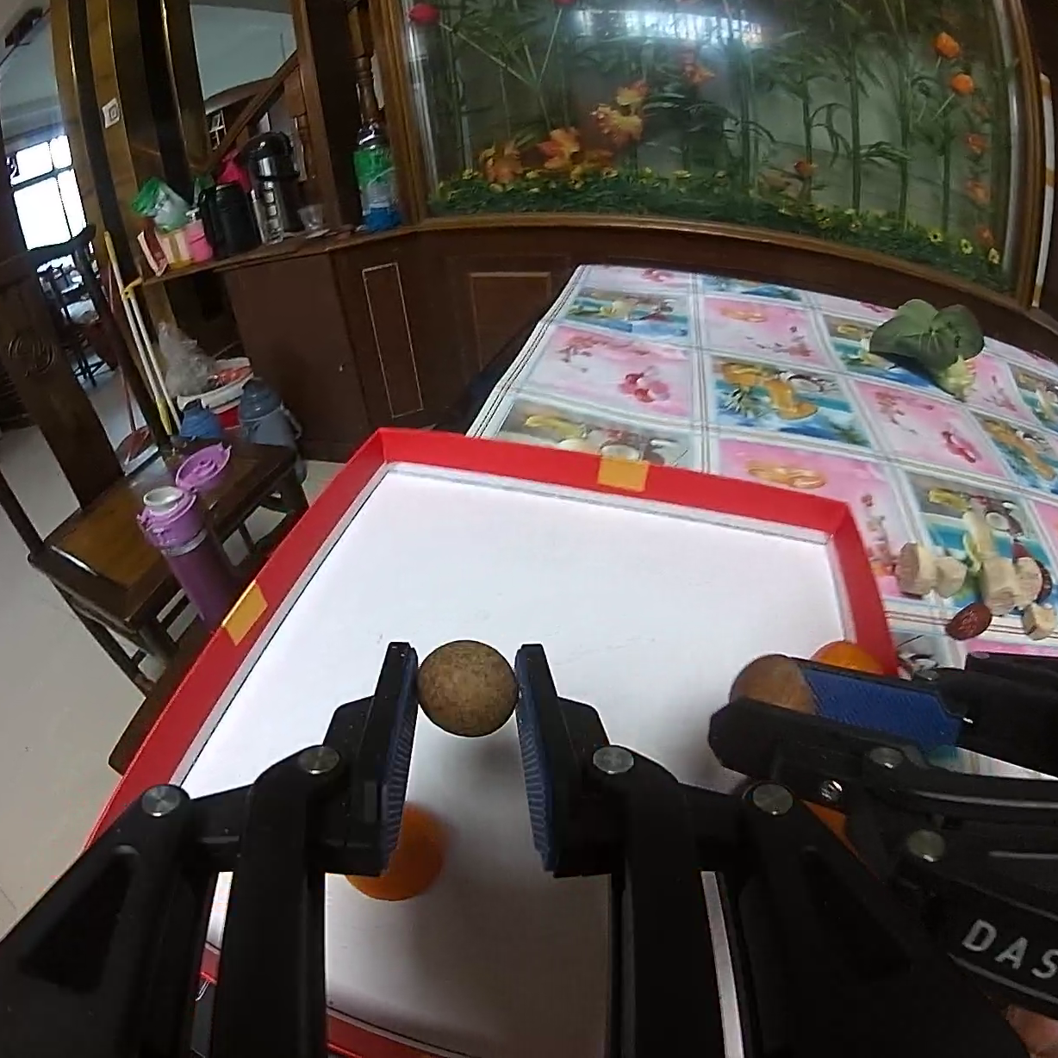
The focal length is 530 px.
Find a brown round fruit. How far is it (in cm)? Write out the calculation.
Location: (469, 690)
Opposite edges: (467, 640), (467, 736)
Size in pixels = 736 − 640 = 96 px
True size ≈ 2.1 cm
Distance from the camera = focal length × true size ÷ size in pixels = 530 × 2.1 ÷ 96 = 11.6 cm
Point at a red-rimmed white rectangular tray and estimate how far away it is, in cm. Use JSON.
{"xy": [650, 581], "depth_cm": 22.9}
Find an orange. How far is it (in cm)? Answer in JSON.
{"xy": [416, 861], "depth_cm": 12.6}
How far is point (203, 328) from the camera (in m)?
1.737
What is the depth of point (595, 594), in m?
0.226
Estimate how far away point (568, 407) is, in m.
0.359
